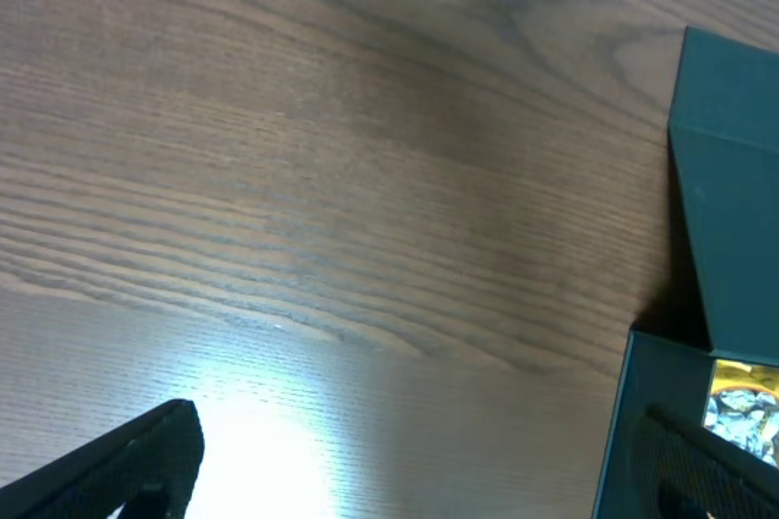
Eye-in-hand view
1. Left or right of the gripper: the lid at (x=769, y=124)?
right
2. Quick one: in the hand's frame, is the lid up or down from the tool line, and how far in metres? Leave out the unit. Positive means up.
+0.005
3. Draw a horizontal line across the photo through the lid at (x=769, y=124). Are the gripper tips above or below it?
below
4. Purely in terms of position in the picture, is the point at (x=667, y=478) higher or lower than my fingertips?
lower
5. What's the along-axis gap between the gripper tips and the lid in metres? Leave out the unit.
0.323
